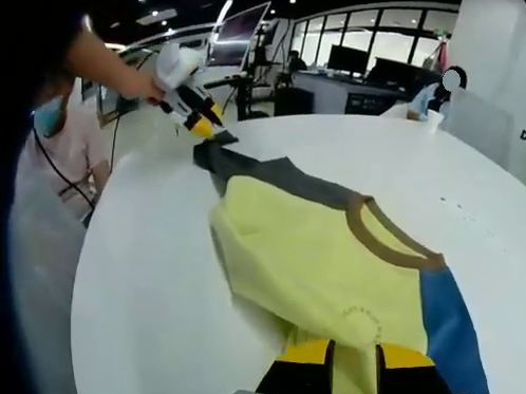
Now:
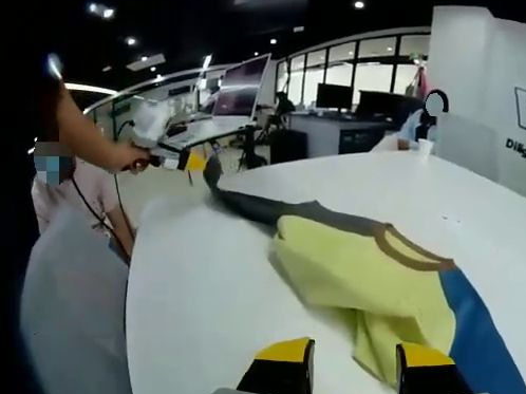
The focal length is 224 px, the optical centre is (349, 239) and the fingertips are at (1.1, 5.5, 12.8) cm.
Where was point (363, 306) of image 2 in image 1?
[303, 309]
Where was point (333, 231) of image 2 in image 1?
[294, 201]
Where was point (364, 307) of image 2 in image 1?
[304, 311]
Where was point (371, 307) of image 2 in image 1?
[314, 312]
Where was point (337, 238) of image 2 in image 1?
[298, 209]
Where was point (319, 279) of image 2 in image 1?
[248, 266]
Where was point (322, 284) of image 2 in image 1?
[251, 274]
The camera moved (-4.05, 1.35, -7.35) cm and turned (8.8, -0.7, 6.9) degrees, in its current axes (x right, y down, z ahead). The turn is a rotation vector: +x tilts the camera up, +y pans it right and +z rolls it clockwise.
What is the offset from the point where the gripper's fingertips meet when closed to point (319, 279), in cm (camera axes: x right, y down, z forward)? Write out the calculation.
Match in image 1: (248, 266)
Lens distortion: too large to triangulate
Depth by eye ≈ 22.8 cm
Right of the camera = (x − centre x) × depth ÷ focal length = (319 − 349) × 22.8 ÷ 224 = -3.1 cm
Down from the camera = (y − centre y) × depth ÷ focal length = (279 − 239) × 22.8 ÷ 224 = 4.1 cm
From the fingertips = (right, down, depth) − fingertips = (-3.1, 4.1, 22.8) − (1.1, 5.5, 12.8) = (-4.2, -1.4, 10.0) cm
If I closed now, would that point be between the fingertips? no
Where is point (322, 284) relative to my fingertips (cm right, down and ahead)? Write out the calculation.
Match in image 1: (251, 274)
Lens distortion: too large to triangulate
Depth by eye ≈ 22.5 cm
Right of the camera = (x − centre x) × depth ÷ focal length = (322 − 349) × 22.5 ÷ 224 = -2.7 cm
Down from the camera = (y − centre y) × depth ÷ focal length = (284 − 239) × 22.5 ÷ 224 = 4.5 cm
From the fingertips = (right, down, depth) − fingertips = (-2.7, 4.5, 22.5) − (1.1, 5.5, 12.8) = (-3.8, -1.0, 9.7) cm
If I closed now, would that point be between the fingertips? no
